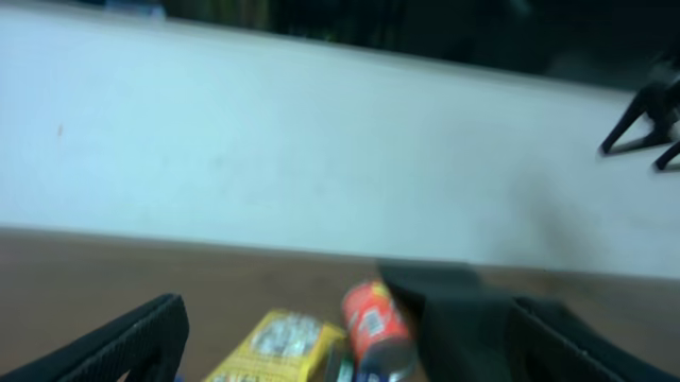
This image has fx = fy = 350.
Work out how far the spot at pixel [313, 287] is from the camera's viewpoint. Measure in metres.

0.564

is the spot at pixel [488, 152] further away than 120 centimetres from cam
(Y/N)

N.

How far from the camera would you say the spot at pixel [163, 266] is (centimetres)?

55.5

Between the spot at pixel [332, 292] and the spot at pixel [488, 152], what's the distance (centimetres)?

40.6

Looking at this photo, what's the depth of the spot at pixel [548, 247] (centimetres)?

75.2

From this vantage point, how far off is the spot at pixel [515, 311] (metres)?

0.089

